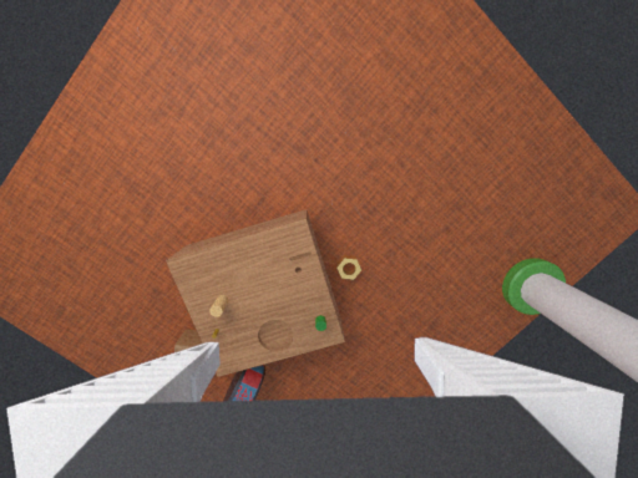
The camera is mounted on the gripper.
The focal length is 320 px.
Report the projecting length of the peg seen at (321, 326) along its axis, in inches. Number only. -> 0.7
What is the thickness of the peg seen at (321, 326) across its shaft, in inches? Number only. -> 0.6
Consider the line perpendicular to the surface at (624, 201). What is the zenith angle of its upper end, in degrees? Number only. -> 0
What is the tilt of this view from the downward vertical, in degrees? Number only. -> 15
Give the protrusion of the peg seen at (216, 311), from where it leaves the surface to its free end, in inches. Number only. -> 1.3
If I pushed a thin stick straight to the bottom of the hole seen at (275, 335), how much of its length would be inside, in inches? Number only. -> 0.4
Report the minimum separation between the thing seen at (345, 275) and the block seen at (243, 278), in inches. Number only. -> 0.7
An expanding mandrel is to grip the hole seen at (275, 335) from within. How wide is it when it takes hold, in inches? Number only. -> 2.0
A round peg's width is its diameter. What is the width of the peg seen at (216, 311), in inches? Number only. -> 0.6
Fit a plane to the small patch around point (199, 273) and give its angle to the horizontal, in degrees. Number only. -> 0
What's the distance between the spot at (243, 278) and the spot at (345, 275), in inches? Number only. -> 6.1
